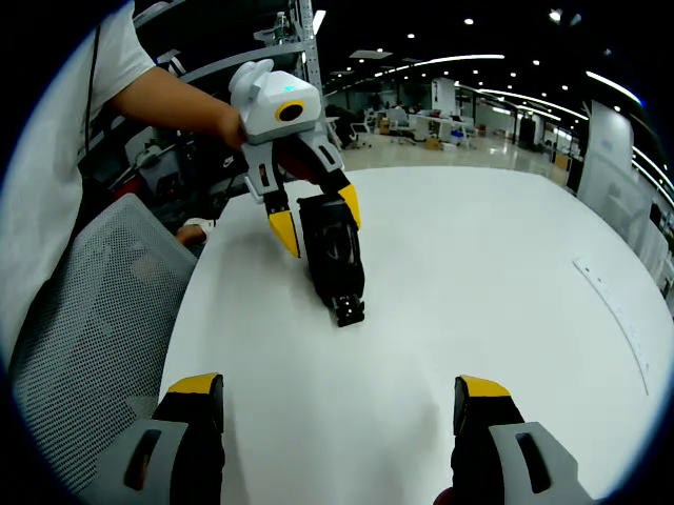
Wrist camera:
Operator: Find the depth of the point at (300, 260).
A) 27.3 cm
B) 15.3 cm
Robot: A
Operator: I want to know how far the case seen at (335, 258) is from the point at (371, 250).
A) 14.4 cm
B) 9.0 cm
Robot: B
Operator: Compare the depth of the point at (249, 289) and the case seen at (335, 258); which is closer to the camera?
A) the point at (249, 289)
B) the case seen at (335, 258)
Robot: B
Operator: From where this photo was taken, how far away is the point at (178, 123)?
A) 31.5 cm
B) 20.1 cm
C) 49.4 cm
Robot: B
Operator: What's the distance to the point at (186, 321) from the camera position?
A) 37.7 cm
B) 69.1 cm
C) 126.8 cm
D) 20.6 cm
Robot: D
